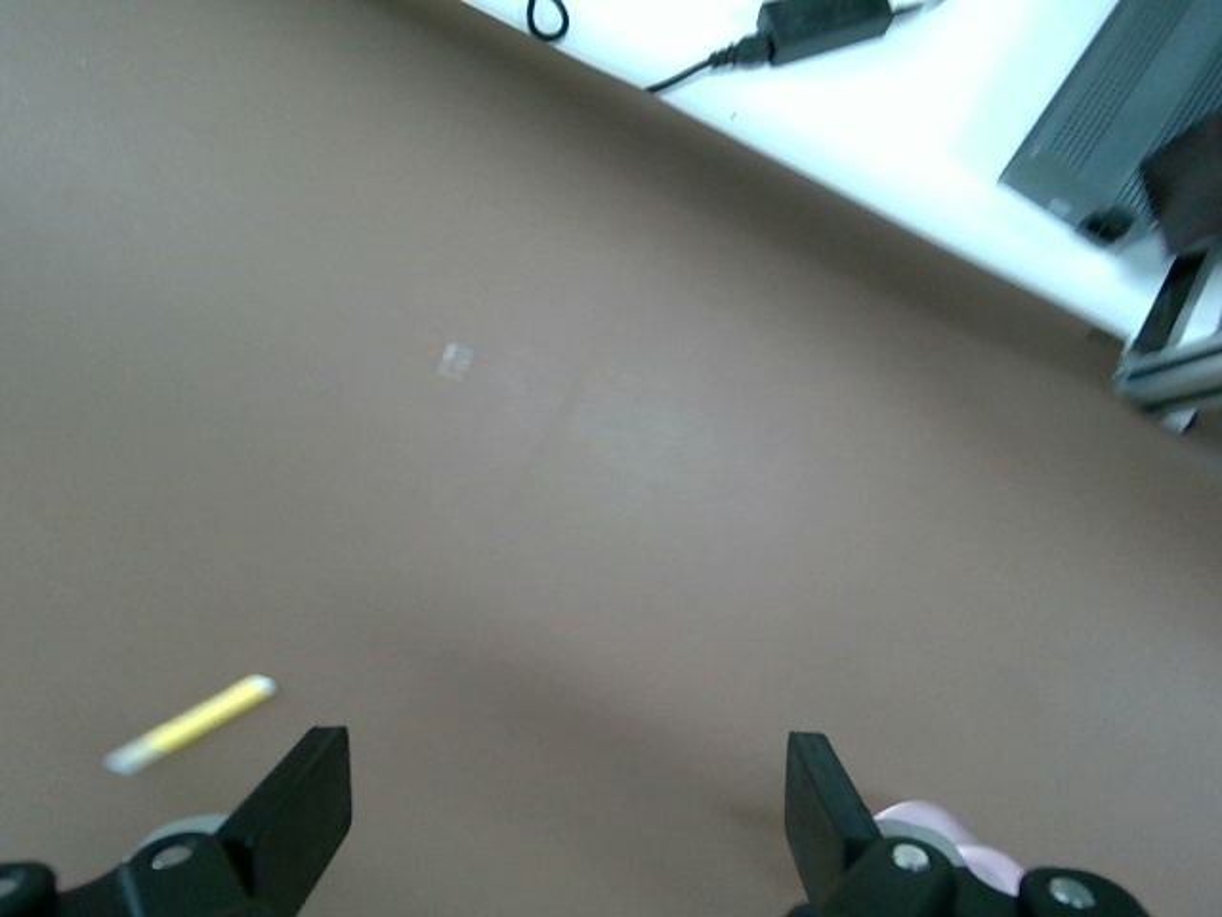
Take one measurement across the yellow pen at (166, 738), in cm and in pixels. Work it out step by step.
Physical size: about 14.9 cm
Opposite edges: (109, 770), (272, 680)
Apparent size = sqrt((272 - 109)^2 + (770 - 680)^2) = 186 px
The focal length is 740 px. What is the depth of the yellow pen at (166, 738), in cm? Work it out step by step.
Depth = focal length * physical size / apparent size = 740 * 14.9 / 186 = 59.3 cm
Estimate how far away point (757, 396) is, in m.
0.605
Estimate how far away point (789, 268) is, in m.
0.613
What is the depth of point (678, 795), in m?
0.581
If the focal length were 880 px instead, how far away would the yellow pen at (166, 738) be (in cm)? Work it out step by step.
Depth = focal length * physical size / apparent size = 880 * 14.9 / 186 = 70.5 cm
